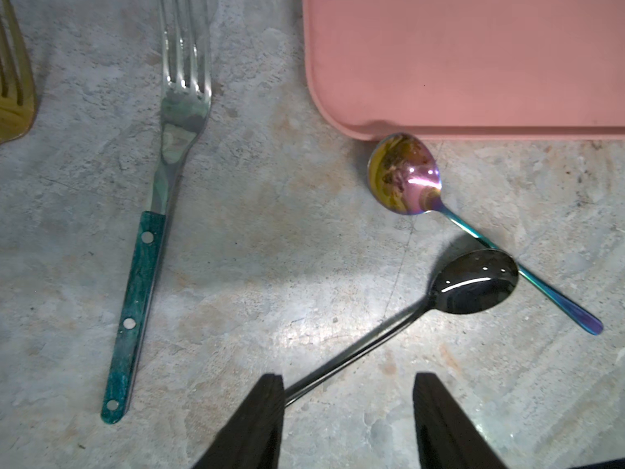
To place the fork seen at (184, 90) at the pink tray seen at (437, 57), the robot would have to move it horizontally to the right in the image.
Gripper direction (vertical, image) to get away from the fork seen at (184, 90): down.
